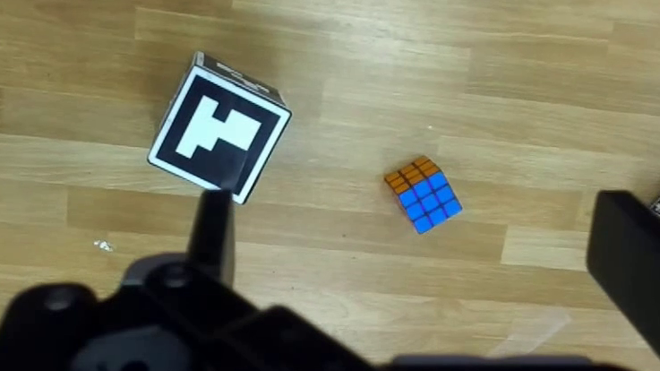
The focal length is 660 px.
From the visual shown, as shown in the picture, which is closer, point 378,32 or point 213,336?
point 213,336

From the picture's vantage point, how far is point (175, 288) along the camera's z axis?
0.112 m

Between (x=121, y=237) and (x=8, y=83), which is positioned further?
(x=121, y=237)

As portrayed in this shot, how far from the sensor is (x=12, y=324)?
10.0 centimetres

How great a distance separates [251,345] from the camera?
0.302 feet

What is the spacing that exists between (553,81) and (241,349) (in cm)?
35.8

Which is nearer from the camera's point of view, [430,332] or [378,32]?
[378,32]

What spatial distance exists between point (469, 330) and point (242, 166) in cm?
21.2

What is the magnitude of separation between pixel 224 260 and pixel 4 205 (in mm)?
299

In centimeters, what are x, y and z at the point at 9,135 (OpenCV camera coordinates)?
(-18.3, -2.8, 36.4)

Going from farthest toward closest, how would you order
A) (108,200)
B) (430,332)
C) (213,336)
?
(430,332)
(108,200)
(213,336)

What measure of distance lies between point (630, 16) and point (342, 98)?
0.181 meters

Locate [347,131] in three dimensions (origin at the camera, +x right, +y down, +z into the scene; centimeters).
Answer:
(1.0, -3.3, 39.5)

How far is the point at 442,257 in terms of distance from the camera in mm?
432

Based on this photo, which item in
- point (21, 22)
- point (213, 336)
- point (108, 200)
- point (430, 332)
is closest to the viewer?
point (213, 336)

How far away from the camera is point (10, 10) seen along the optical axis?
34.3cm

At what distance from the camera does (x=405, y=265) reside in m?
0.429

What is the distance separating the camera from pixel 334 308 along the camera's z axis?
0.431 metres

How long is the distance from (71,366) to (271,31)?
296 mm

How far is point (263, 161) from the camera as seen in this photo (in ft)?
1.082

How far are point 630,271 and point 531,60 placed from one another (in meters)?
0.274

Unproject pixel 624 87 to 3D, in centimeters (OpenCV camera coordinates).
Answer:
(18.2, -6.1, 41.4)

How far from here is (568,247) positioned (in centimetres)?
44.4
